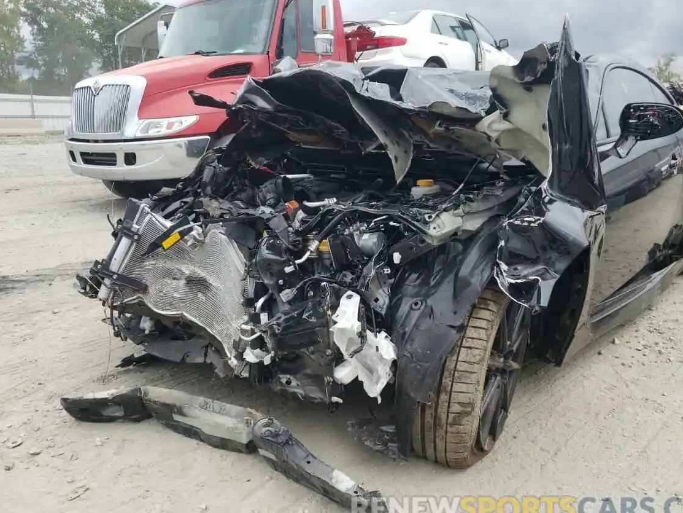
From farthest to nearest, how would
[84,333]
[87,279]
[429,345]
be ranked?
[84,333] > [87,279] > [429,345]

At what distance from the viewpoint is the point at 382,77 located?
3.44 metres

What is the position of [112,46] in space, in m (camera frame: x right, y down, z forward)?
(-16.72, -15.35, 45.12)

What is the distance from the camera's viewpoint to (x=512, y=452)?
2.80 meters

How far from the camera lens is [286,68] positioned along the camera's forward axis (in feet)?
12.7

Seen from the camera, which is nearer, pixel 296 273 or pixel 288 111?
pixel 296 273

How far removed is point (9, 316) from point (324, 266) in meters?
2.89

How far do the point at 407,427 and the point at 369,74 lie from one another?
78.2 inches

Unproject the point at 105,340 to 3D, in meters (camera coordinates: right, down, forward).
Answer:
(-1.52, 0.54, 4.02)

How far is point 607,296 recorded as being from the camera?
10.7ft

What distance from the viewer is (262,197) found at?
12.0 ft

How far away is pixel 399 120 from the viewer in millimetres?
2917

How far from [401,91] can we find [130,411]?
207cm

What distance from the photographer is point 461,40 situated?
10.4m

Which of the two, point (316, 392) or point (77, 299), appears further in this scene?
point (77, 299)

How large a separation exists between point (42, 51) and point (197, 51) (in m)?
47.7

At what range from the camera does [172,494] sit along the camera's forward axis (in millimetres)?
2523

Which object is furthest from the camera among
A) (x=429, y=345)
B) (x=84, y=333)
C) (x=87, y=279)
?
(x=84, y=333)

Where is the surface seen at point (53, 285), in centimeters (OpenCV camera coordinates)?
(-235, 24, 510)

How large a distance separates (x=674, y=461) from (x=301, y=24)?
6.34 meters

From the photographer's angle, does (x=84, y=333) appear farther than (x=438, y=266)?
Yes

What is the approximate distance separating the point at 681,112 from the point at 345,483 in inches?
106

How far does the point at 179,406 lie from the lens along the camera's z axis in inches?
112
